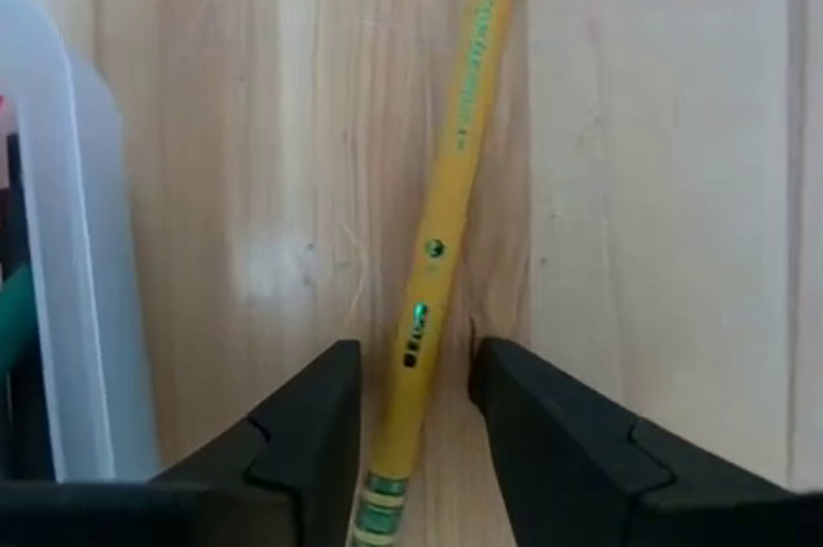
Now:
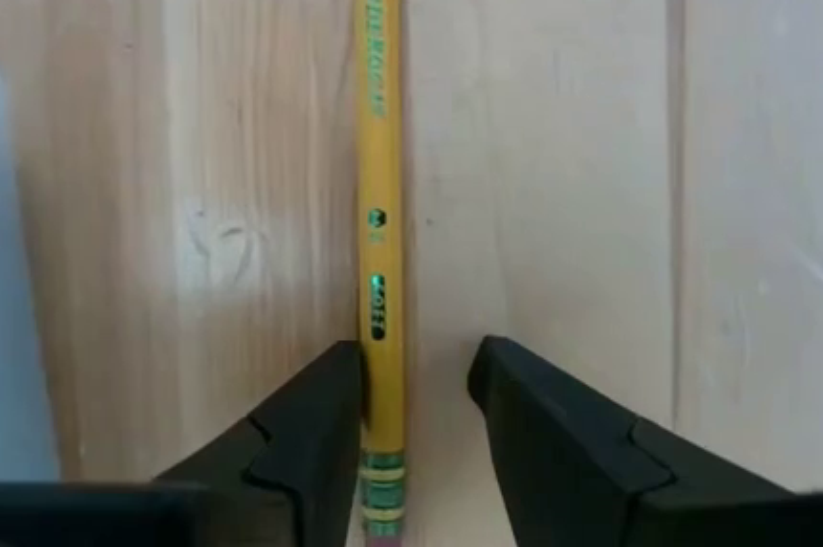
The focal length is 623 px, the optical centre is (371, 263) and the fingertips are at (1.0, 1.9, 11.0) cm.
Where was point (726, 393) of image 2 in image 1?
out of view
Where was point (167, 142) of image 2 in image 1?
[278, 175]
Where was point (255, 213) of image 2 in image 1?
[365, 247]
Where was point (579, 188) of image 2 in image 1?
[693, 230]
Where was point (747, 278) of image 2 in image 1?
out of view
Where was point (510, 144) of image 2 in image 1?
[625, 181]
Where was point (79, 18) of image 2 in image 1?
[192, 49]
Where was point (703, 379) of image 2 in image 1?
[817, 432]
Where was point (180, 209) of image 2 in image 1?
[290, 241]
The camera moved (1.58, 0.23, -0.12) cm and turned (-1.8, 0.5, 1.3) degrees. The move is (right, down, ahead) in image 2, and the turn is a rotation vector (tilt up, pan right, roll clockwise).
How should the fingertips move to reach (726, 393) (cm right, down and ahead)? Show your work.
Match in image 1: out of view, so can't triangulate
Depth by eye ~ 9.6 cm
Right of the camera = (x - centre x) * depth / focal length = (726 - 371) * 9.6 / 623 = 5.5 cm
Down from the camera = (y - centre y) * depth / focal length = (393 - 263) * 9.6 / 623 = 2.0 cm
Offset = (right, down, depth) - fingertips = (5.5, 2.0, 9.6) - (1.0, 1.9, 11.0) = (4.5, 0.1, -1.4) cm
Between the fingers? maybe
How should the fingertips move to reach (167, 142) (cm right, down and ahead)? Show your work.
Match in image 1: (278, 175)
Lens distortion: small
With the camera's turn undone = (278, 175) rotated by (1.8, -0.5, -1.3) degrees = (270, 157)
Shift in x = 270 - 167 = 103 px
Pixels from centre = 270 - 371 = -101 px
Depth = (focal length * move right - pixels from centre * move ahead) / shift = (623 * 1.58 - (-101) * (-0.12)) / 103 = (984.34 - 12.12) / 103 = 972.22 / 103 = 9.4 cm
Right of the camera = (x - centre x) * depth / focal length = (167 - 371) * 9.4 / 623 = -3.1 cm
Down from the camera = (y - centre y) * depth / focal length = (142 - 263) * 9.4 / 623 = -1.8 cm
Offset = (right, down, depth) - fingertips = (-3.1, -1.8, 9.4) - (1.0, 1.9, 11.0) = (-4.1, -3.7, -1.6) cm
Between the fingers? no
